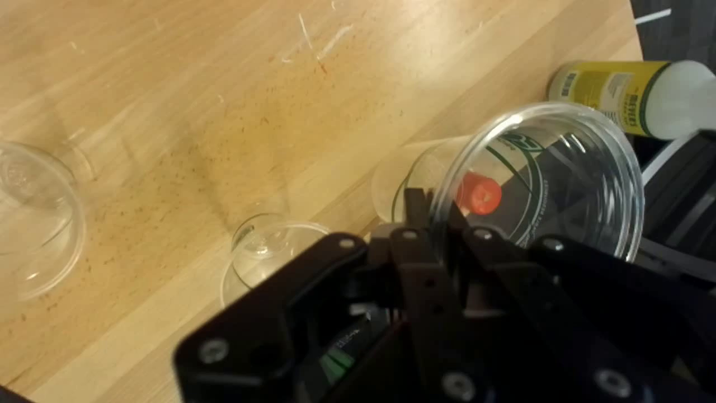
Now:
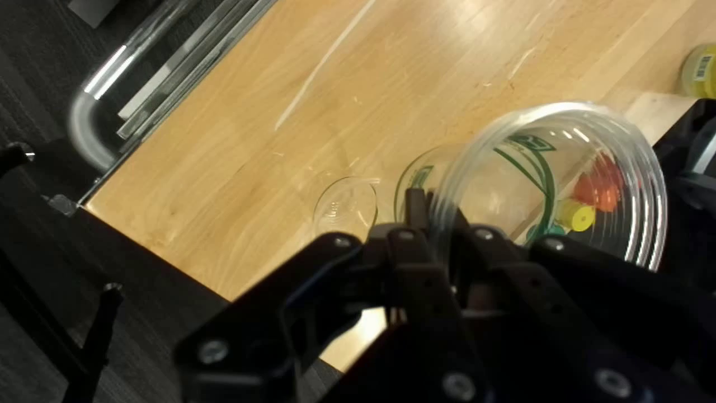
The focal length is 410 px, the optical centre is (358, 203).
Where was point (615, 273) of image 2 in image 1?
on the gripper
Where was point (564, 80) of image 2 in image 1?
[396, 72]
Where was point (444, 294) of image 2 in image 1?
on the gripper
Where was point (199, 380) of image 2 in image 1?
on the gripper
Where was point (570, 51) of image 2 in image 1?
[405, 38]
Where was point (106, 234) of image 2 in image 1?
out of view
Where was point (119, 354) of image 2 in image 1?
out of view
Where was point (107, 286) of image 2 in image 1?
out of view
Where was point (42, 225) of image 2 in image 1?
out of view
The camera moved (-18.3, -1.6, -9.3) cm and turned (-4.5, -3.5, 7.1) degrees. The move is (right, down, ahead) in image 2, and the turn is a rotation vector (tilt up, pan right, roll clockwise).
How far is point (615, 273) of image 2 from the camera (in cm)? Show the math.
Match in image 1: it moves with the camera, so can't triangulate
Depth by eye ≈ 10.6 cm
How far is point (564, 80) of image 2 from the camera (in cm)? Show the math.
Match in image 1: (396, 72)
Lens distortion: small
Corrected for the turn = (396, 72) rotated by (4.5, 3.5, -7.1) degrees = (404, 29)
Parallax in x = 404 − 564 = -160 px
Pixels from centre = 404 − 358 = 46 px
Depth = (focal length × move right − pixels from centre × move ahead) ÷ parallax = (410 × (-18.3) − 46 × (-9.3)) ÷ (-160) = (-7503 − (-427.8)) ÷ (-160) = -7075.2 ÷ (-160) = 44.2 cm
